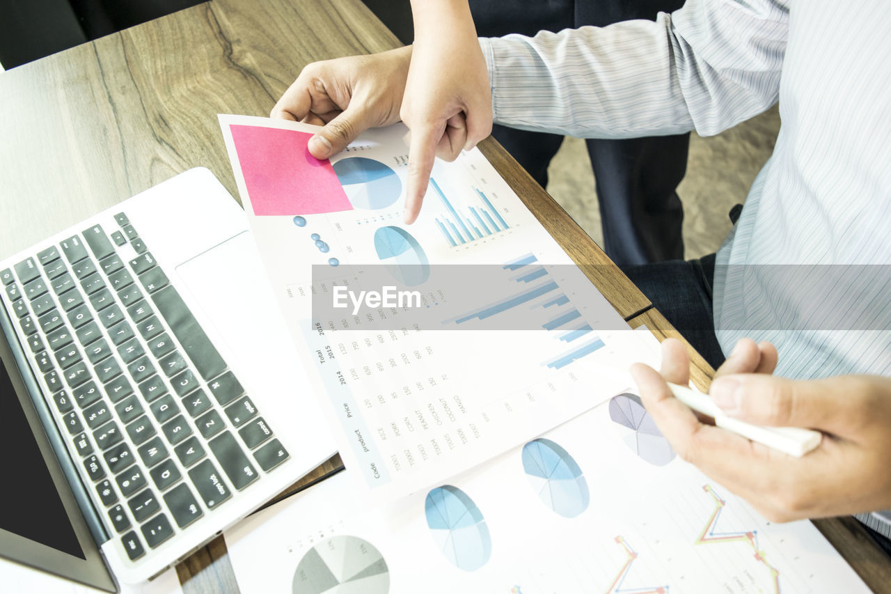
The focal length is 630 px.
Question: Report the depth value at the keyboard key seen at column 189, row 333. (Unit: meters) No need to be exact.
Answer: ~0.43 meters.

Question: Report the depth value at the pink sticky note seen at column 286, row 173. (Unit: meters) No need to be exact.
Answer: ~0.48 meters.

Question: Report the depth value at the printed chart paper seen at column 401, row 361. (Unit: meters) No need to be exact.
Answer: ~0.41 meters.

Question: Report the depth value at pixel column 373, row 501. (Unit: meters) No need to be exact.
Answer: ~0.36 meters.

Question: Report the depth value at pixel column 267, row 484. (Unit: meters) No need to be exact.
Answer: ~0.38 meters.

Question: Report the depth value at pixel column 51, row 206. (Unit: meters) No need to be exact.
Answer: ~0.52 meters.

